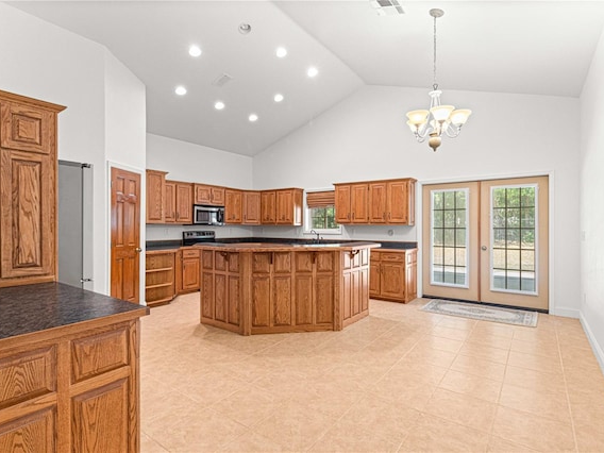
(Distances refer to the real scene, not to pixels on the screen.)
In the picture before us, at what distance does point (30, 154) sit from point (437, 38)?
13.6 ft

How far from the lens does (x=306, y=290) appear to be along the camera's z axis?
4406mm

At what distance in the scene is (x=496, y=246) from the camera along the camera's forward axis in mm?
5668

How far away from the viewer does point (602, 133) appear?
3.34 meters

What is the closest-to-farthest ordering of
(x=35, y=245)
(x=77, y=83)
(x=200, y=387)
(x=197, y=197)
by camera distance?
(x=35, y=245) < (x=200, y=387) < (x=77, y=83) < (x=197, y=197)

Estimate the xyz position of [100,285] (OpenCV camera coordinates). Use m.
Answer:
(-2.46, 0.72, 4.44)

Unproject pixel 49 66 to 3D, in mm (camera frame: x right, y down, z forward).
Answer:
(-2734, -1734, 3951)

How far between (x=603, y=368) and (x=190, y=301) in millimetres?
5399

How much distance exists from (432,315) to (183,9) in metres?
5.11

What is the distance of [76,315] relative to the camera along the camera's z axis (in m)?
1.62

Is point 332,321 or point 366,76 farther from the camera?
point 366,76

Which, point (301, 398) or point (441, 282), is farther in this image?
point (441, 282)

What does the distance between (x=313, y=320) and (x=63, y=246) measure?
2.85 meters

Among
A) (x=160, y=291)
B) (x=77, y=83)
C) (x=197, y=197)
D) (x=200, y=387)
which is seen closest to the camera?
(x=200, y=387)

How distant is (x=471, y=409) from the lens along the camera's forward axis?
8.52ft

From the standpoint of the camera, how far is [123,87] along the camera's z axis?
16.1 ft

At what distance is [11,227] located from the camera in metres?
2.30

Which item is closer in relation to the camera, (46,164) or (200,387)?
(46,164)

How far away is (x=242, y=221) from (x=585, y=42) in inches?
254

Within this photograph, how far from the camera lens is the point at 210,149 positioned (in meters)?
7.83

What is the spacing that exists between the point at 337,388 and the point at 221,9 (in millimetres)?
4331

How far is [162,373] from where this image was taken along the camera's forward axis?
10.5 ft

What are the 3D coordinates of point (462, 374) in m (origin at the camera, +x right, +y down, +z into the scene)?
(1.42, 1.32, 3.18)
